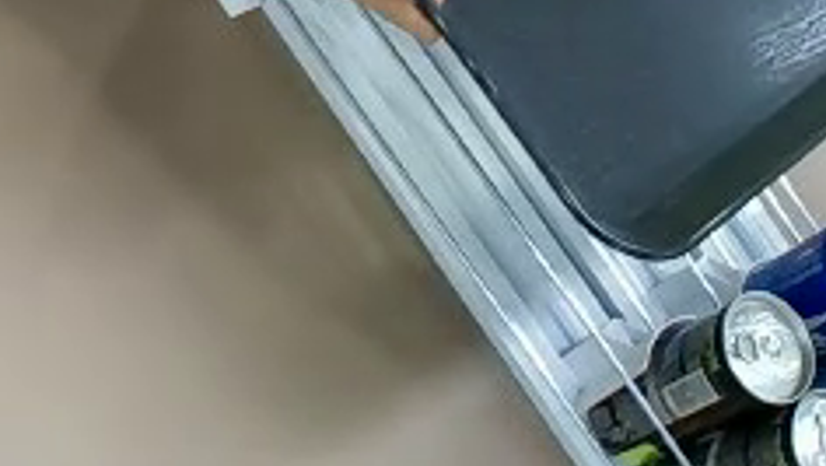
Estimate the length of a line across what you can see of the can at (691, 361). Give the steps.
Real span: about 4.8 cm
Edges: (679, 324), (715, 427)
Apparent span = sqrt((715 - 679)^2 + (427 - 324)^2) = 109 px
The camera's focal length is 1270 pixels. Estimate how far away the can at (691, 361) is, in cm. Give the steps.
Depth = focal length * real span / apparent span = 1270 * 4.8 / 109 = 55.9 cm
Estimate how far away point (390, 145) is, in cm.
63.2
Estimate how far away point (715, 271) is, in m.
0.701
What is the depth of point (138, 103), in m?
0.584
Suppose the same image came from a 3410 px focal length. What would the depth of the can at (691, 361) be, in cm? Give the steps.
Depth = focal length * real span / apparent span = 3410 * 4.8 / 109 = 150.2 cm
